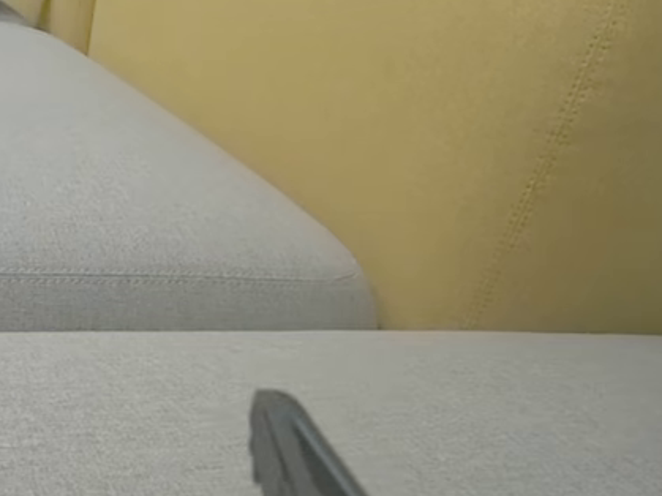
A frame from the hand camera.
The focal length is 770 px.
measured depth of point (645, 141): 69.2 centimetres
viewer distance to the yellow backrest @ (458, 65): 73.1 centimetres
point (433, 236) to the yellow backrest @ (458, 65) straight line: 14.3 centimetres
real distance point (485, 356) to point (645, 141): 28.1 centimetres
point (446, 389) depth from viewpoint: 42.5 centimetres
direct distance point (114, 150)–point (54, 158): 8.2 centimetres
farther of point (485, 356) and point (54, 158): point (54, 158)
estimated depth of point (179, 52): 117.8 centimetres
